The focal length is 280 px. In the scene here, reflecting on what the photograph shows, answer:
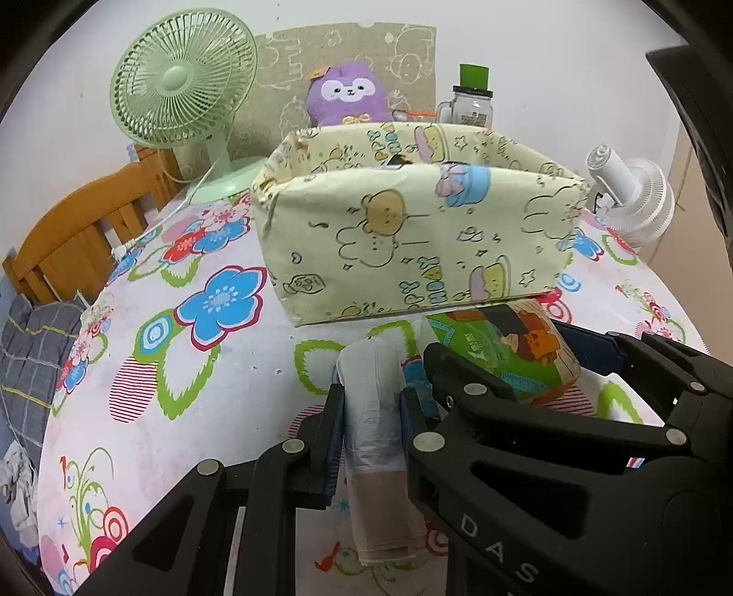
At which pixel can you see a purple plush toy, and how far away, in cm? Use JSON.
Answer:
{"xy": [347, 93], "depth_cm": 35.1}

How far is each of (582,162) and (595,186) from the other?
4.18 inches

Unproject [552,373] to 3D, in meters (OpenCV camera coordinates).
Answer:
(0.084, 0.024, 0.109)

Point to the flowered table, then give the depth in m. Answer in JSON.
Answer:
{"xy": [183, 412], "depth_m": 0.143}

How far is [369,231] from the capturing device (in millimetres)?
130

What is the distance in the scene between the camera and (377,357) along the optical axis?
123 mm

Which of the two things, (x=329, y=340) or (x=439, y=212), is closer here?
(x=439, y=212)

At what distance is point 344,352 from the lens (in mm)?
130

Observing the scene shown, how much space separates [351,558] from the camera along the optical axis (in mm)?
94

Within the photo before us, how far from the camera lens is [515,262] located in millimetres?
159

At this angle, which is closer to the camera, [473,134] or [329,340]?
[329,340]

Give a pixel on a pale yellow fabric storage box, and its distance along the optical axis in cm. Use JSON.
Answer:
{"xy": [412, 239], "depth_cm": 13.5}

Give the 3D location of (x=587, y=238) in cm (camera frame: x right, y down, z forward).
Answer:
(26.6, -10.1, 25.7)

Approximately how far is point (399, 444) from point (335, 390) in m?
0.034

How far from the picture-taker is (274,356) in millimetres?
170

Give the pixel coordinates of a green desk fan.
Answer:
(183,87)

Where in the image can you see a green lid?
(474, 77)

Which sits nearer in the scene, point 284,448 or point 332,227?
point 284,448

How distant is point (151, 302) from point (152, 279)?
0.046m

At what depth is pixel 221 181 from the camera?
1.208 feet

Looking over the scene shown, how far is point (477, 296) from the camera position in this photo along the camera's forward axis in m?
0.177

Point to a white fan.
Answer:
(637, 201)

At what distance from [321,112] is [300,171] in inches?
10.62
